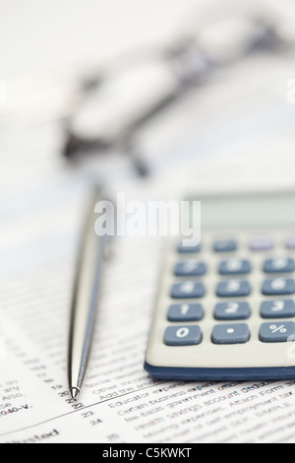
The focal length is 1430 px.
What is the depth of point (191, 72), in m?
0.693
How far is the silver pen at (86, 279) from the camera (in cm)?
49.4
